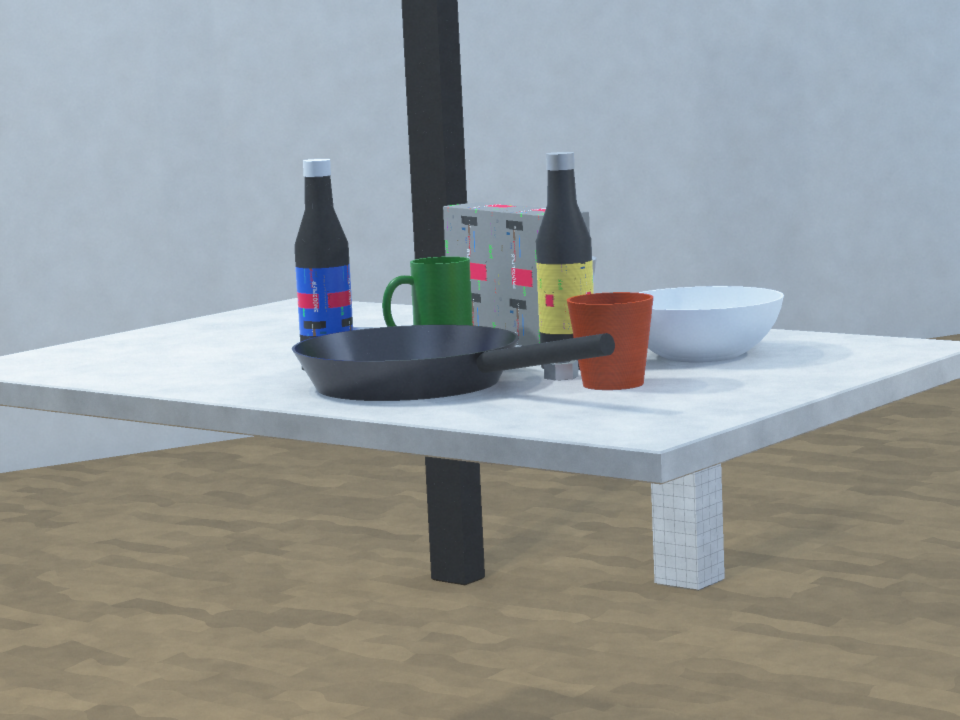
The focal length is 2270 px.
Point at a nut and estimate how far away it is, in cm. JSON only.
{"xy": [561, 370], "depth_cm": 237.6}
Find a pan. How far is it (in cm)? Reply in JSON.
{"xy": [429, 371], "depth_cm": 228.5}
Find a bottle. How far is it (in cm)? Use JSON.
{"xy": [561, 251], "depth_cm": 241.3}
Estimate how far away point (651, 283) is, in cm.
629.5
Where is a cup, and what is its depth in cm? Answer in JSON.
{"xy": [625, 332], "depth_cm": 228.9}
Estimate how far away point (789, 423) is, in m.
2.17
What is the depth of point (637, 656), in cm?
374.5
